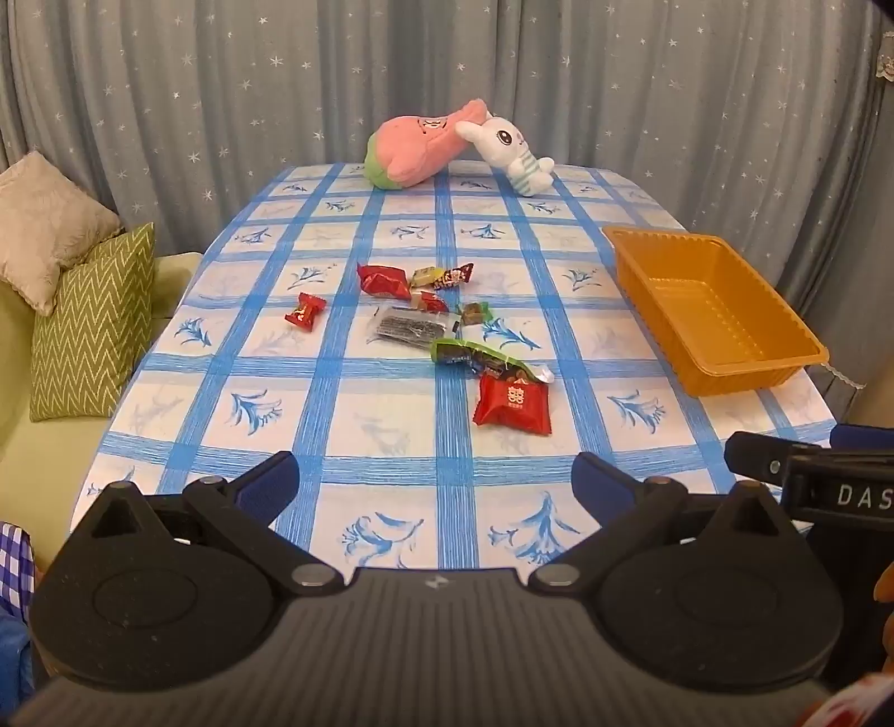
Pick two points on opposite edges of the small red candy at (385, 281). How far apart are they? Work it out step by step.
Physical size ≈ 5.2 cm
Opposite edges: (360, 278), (407, 284)
Apparent size = √((407 - 360)² + (284 - 278)²) = 47 px
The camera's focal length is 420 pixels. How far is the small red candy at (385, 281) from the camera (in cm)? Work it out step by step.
Distance from the camera = focal length × physical size / apparent size = 420 × 5.2 / 47 = 46.5 cm
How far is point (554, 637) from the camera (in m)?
0.05
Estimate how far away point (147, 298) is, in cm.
83.9
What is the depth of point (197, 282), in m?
0.49
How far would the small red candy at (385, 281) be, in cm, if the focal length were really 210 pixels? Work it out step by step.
Distance from the camera = focal length × physical size / apparent size = 210 × 5.2 / 47 = 23.2 cm
